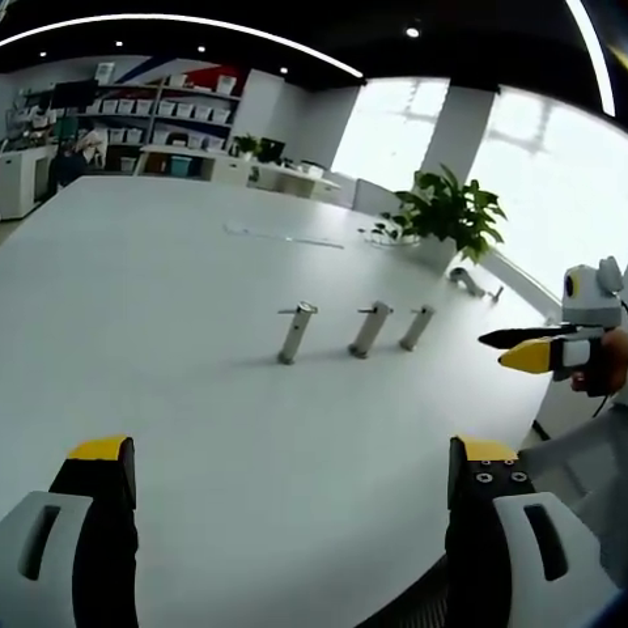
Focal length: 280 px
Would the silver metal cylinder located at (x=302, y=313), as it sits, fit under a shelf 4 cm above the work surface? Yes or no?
No
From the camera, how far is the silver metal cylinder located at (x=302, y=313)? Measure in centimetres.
~23.6 cm
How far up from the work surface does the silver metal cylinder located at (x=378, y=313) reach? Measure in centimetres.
~6.5 cm
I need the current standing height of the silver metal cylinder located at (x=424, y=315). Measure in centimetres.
~6.3 cm
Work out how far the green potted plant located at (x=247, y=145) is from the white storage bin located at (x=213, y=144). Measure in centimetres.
~197.7 cm
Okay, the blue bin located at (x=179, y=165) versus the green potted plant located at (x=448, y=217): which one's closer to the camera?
The green potted plant
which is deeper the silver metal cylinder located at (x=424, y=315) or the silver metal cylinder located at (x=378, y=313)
The silver metal cylinder located at (x=424, y=315)
